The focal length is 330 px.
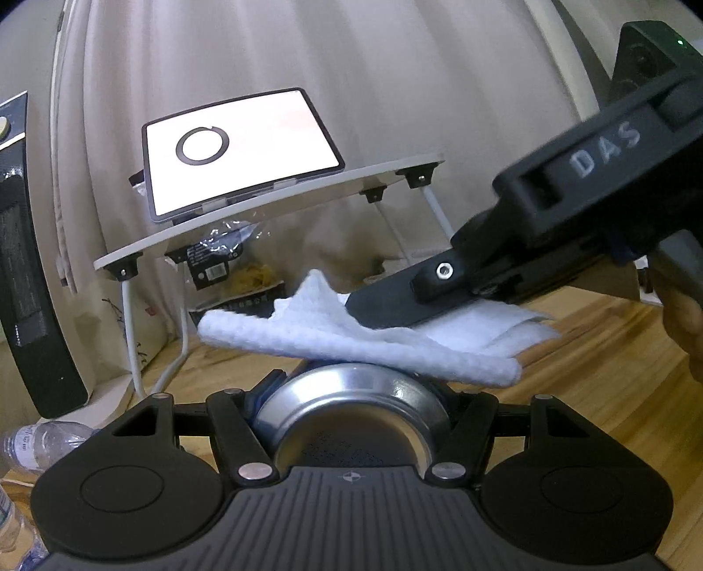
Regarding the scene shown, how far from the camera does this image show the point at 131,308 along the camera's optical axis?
335mm

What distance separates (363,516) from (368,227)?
71.3 cm

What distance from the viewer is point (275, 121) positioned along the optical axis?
38.6cm

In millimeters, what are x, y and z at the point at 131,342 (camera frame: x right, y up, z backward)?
(-269, -57, -336)

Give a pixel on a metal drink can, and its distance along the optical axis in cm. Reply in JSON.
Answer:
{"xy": [352, 409], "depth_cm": 8.9}

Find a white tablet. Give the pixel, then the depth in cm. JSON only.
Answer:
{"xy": [237, 149], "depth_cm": 36.0}

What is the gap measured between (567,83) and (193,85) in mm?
1118

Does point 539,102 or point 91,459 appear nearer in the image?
point 91,459

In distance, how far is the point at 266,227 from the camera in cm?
69.8

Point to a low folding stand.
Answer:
(264, 211)

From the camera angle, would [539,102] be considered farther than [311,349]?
Yes

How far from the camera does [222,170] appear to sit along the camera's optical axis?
0.347 m

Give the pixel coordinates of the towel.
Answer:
[352,338]

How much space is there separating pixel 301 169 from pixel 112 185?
1.831ft

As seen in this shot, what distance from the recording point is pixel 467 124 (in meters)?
0.707

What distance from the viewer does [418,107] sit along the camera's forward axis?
2.244ft

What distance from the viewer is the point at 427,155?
0.364m

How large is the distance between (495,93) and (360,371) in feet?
2.993

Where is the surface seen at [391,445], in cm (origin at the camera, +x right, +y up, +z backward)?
(1.2, -4.3, -8.8)

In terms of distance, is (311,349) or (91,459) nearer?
(91,459)

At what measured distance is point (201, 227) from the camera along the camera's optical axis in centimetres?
32.9
